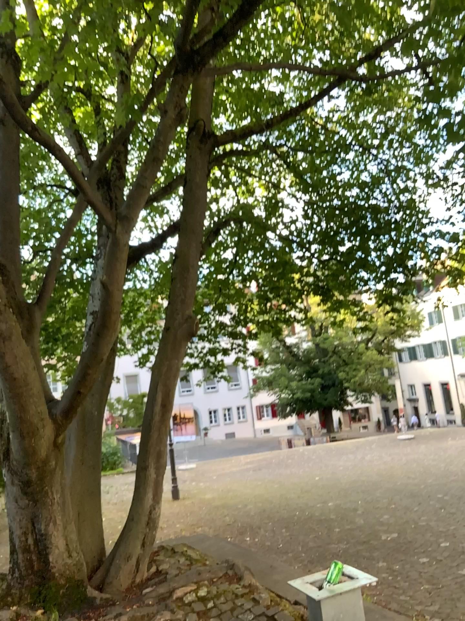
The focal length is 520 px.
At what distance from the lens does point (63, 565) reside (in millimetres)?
3916

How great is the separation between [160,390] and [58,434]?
97cm

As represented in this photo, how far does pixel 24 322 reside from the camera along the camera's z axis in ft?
10.6

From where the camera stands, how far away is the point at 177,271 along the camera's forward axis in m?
4.41

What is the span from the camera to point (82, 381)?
3.67 meters

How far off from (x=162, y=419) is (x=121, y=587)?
1275 mm

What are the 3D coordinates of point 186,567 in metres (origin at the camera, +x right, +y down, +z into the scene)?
(-0.36, 2.11, 4.16)

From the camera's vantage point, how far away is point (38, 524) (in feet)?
12.4

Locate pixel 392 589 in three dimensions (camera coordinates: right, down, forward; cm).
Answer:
(127, 225, 409)

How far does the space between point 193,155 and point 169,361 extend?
1.80 meters

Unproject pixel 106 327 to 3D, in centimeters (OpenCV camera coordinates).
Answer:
(-82, 16, 342)

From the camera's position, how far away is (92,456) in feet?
14.7

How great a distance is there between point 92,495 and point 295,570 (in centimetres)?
185

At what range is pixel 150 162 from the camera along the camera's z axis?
3.07 meters

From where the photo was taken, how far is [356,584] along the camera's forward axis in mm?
2738

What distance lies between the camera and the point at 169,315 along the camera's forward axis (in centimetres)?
438
